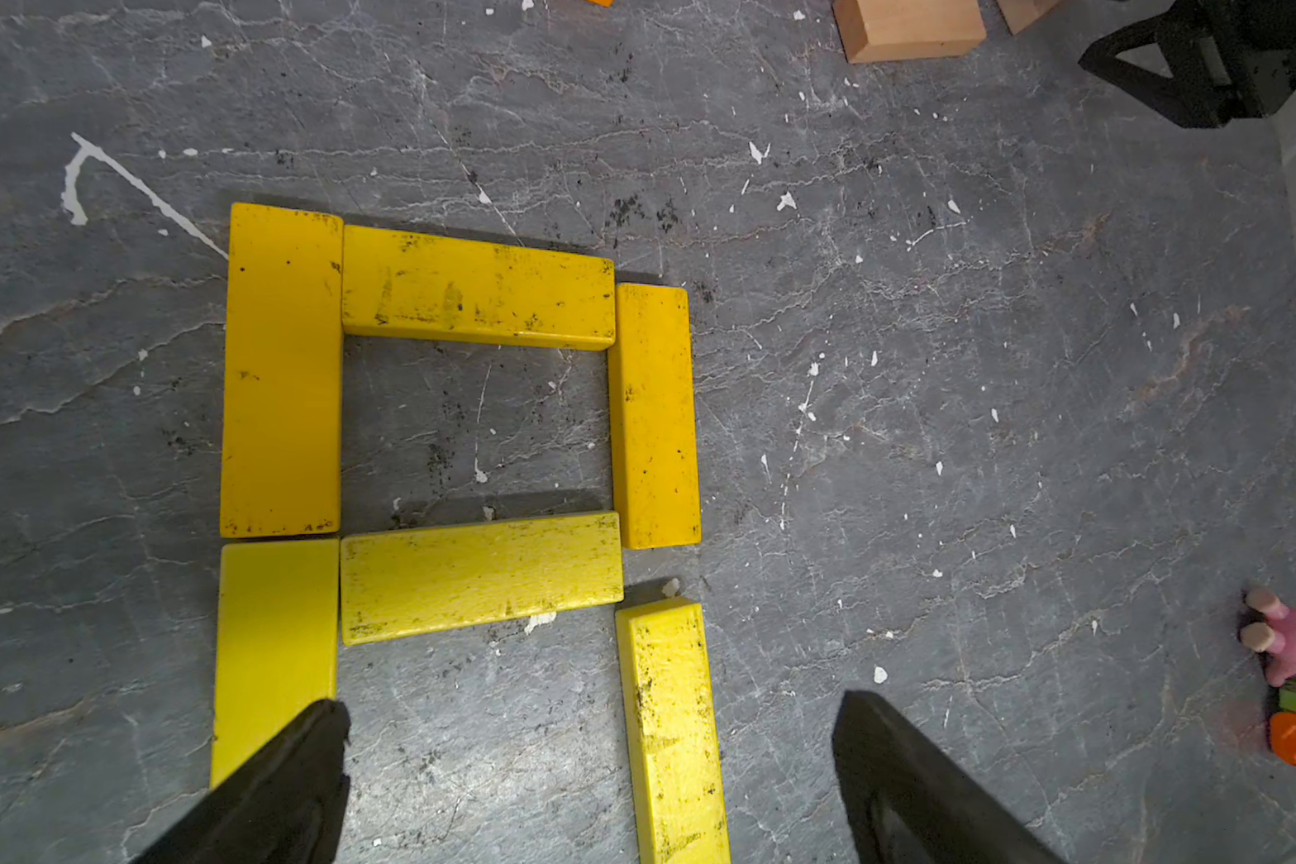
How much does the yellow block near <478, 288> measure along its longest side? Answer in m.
0.089
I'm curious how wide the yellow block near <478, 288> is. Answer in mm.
32
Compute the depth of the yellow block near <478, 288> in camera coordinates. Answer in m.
0.183
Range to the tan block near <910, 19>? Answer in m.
0.273
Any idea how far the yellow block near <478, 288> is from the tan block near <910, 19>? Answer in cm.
25.9
